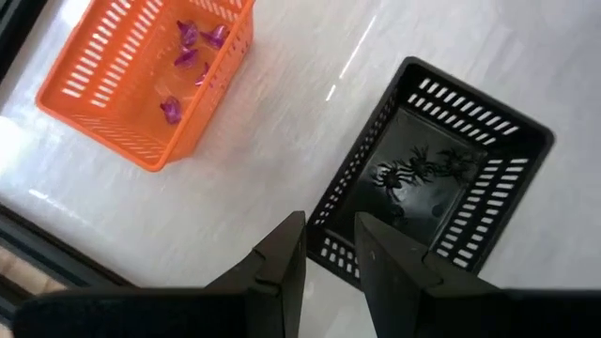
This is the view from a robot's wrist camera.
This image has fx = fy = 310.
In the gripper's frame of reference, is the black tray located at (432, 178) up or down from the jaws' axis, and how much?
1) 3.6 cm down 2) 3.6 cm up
1)
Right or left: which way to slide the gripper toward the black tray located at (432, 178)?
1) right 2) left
1)
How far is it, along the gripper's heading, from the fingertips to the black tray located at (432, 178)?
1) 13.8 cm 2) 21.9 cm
1)
